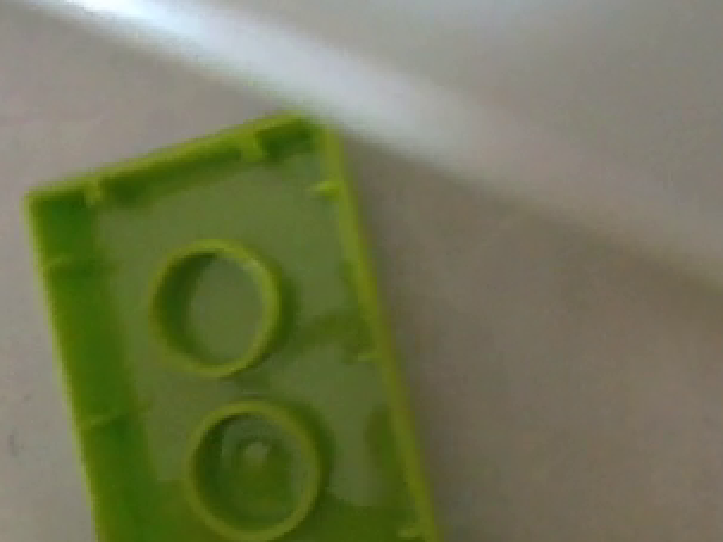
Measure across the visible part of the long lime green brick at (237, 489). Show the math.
Actual size ≈ 3.3 cm
Opposite edges: (96, 521), (415, 450)
Apparent size = √((415 − 96)² + (521 − 450)²) = 327 px
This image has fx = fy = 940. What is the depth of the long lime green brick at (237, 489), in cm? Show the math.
Depth = focal length × actual size ÷ apparent size = 940 × 3.3 ÷ 327 = 9.5 cm
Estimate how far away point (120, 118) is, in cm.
10.5
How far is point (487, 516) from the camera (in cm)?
9.5
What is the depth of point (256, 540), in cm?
9.0
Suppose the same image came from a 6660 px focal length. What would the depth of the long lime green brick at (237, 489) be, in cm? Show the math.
Depth = focal length × actual size ÷ apparent size = 6660 × 3.3 ÷ 327 = 67.2 cm
